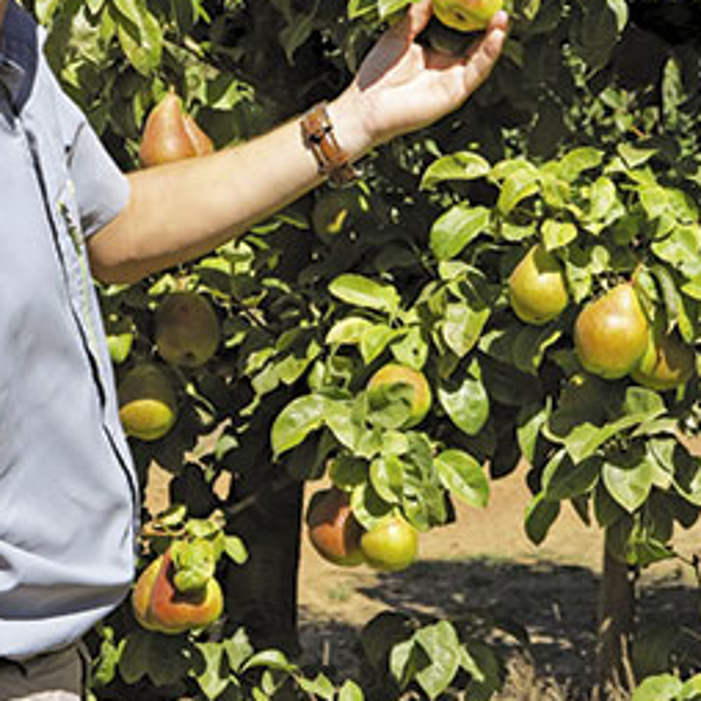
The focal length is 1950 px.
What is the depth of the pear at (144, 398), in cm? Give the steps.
Edges: (147, 363), (147, 442)
Physical size ≈ 12.2 cm
Size in the image = 442 - 363 = 79 px
Depth = focal length · physical size / size in the image = 1950 · 12.2 / 79 = 301.1 cm
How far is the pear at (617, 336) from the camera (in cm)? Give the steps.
Edges: (619, 283), (619, 379)
Physical size ≈ 12.8 cm
Size in the image = 379 - 283 = 96 px
Depth = focal length · physical size / size in the image = 1950 · 12.8 / 96 = 260.0 cm
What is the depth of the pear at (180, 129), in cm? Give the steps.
Edges: (169, 91), (169, 164)
Physical size ≈ 10.5 cm
Size in the image = 164 - 91 = 73 px
Depth = focal length · physical size / size in the image = 1950 · 10.5 / 73 = 280.5 cm
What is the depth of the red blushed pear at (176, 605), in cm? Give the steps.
Edges: (131, 595), (223, 595)
Physical size ≈ 13.9 cm
Size in the image = 223 - 131 = 92 px
Depth = focal length · physical size / size in the image = 1950 · 13.9 / 92 = 294.6 cm
